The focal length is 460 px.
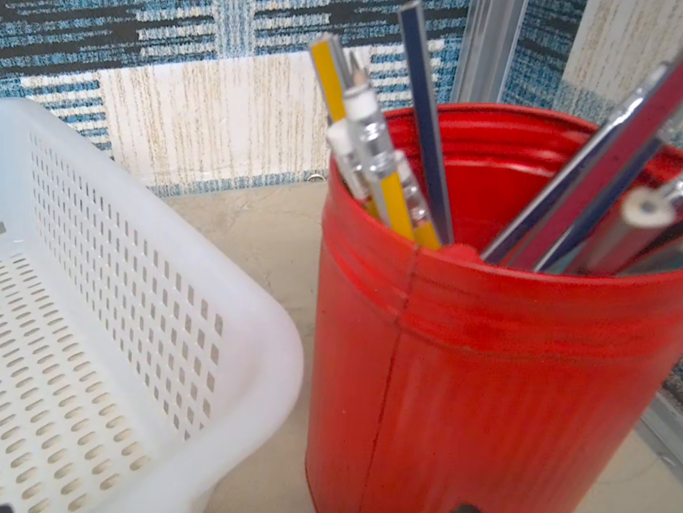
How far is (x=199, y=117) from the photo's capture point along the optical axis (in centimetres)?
44.4

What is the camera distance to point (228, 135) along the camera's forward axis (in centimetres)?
46.2

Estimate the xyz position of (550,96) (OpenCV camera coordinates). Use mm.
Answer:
(159, -118, 422)

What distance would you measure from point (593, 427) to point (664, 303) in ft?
0.13

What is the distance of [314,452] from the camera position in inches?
7.76

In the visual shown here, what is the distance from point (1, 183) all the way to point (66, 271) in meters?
0.09

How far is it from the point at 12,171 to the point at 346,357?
1.068ft

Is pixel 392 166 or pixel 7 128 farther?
pixel 7 128

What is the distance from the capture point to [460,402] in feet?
0.44

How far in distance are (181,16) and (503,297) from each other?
0.39 meters

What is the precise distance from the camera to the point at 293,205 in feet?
1.41

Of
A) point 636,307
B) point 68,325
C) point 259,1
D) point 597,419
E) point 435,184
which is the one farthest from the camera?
point 259,1

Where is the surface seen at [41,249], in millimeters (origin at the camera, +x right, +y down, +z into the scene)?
(-246, -6, 333)

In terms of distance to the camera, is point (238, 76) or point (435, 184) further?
point (238, 76)

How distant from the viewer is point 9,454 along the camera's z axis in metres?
0.21

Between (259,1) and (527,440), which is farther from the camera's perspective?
(259,1)

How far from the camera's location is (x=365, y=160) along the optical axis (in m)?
0.12

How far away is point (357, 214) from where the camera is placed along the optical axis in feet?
0.41

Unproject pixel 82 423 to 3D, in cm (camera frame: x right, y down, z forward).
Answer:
(-15.0, 9.1, 23.7)

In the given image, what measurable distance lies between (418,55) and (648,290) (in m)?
0.10

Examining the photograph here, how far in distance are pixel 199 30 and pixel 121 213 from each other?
9.87 inches

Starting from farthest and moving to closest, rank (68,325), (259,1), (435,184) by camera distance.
1. (259,1)
2. (68,325)
3. (435,184)

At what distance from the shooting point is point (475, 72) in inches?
18.82
